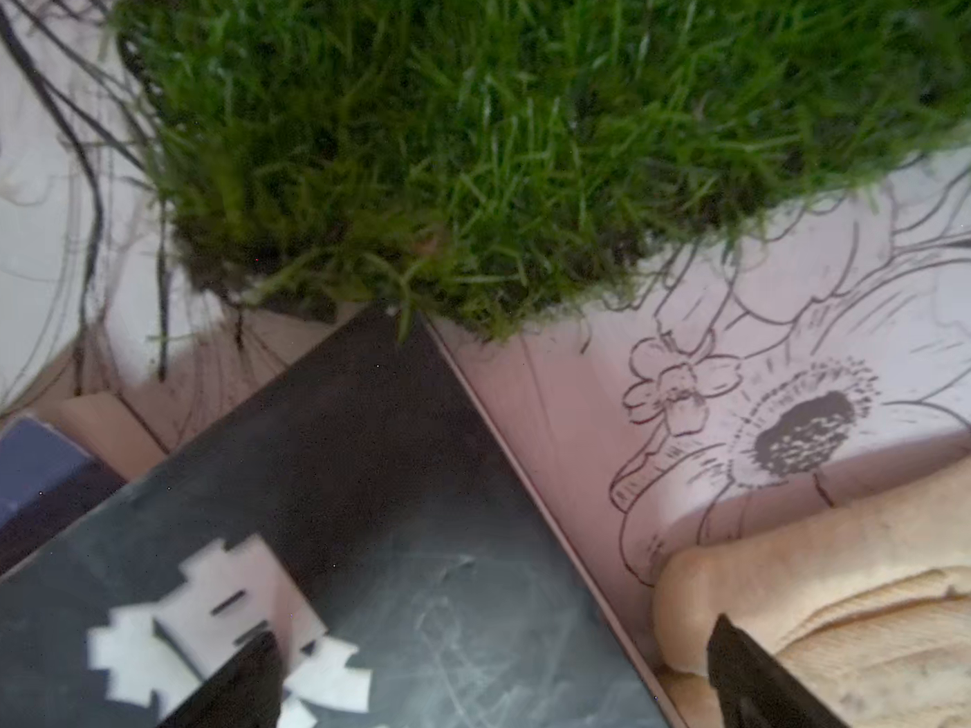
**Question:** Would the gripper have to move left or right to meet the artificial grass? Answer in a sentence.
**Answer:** For alignment with the artificial grass, the direction of travel is left.

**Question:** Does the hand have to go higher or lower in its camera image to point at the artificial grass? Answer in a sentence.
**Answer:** In the wrist camera image, pointing straight at the artificial grass requires the gripper to move up.

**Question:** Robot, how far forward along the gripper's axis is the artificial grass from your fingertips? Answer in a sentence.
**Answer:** The approach-axis offset between the TCP and the artificial grass is 4.1cm.

